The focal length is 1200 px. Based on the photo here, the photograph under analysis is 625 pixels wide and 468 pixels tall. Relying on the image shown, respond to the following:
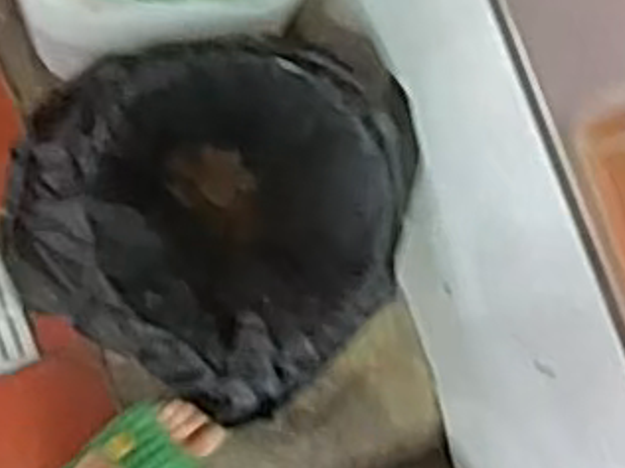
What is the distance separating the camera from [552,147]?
2.902ft

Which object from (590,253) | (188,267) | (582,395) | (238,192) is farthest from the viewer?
(238,192)

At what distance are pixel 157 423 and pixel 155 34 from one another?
501 millimetres

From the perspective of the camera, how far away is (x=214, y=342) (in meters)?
1.197

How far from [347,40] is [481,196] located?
361 millimetres

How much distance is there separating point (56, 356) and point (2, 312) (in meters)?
0.090

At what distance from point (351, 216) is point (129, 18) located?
294mm

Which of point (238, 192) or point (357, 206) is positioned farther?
point (238, 192)

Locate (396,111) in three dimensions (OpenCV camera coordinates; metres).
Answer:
(0.087, -0.126, 1.228)

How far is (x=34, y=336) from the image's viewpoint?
5.175 ft

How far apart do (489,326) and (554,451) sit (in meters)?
0.141

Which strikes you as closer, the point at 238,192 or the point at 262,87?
the point at 262,87

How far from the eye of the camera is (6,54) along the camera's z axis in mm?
1599

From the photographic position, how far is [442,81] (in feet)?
3.692

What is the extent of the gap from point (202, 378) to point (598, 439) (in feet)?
1.259

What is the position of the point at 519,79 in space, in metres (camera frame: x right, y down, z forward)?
(0.154, -0.115, 0.888)

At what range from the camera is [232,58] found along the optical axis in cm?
122.4

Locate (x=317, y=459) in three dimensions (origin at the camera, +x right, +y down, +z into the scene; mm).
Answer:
(7, 296, 1581)

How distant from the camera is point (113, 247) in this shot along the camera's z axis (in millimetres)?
1159

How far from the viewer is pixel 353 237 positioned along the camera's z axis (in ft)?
3.954

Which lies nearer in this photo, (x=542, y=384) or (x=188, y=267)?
(x=542, y=384)

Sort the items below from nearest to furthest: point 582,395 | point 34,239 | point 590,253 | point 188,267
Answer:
point 590,253, point 582,395, point 34,239, point 188,267

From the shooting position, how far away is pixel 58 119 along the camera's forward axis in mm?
1170
